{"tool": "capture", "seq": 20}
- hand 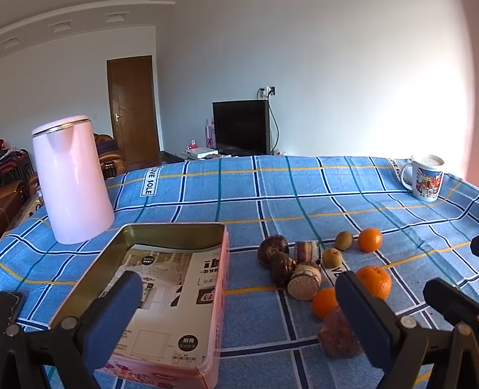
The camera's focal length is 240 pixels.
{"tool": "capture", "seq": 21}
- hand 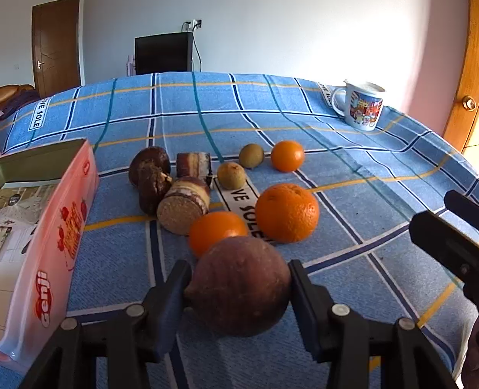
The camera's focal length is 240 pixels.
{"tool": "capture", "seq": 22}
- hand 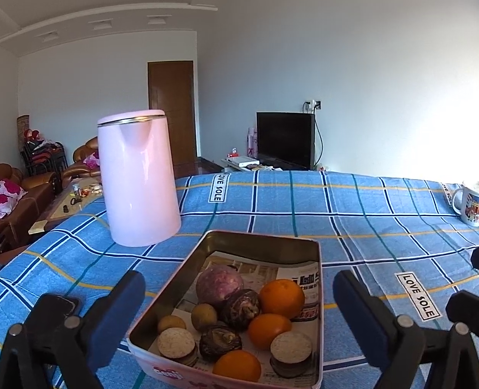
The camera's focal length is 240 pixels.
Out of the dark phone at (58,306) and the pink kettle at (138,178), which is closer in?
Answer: the dark phone
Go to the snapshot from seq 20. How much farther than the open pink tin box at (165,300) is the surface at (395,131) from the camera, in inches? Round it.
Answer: approx. 33 inches
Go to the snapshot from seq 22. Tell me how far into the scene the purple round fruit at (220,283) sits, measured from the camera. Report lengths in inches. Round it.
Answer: approx. 8 inches
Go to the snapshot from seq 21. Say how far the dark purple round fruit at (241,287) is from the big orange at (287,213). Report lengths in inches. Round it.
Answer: approx. 3 inches
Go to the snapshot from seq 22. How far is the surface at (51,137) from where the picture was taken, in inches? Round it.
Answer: approx. 118 inches
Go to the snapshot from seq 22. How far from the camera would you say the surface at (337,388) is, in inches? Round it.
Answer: approx. 5 inches
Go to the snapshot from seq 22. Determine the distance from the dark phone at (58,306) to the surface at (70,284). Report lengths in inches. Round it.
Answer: approx. 2 inches
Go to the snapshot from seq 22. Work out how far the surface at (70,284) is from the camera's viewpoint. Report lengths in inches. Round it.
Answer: approx. 10 inches
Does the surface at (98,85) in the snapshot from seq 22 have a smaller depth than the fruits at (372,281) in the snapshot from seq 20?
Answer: nope
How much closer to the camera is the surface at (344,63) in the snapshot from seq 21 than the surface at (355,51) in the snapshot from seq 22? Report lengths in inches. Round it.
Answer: 10 inches
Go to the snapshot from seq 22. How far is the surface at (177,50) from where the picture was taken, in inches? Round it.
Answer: approx. 146 inches
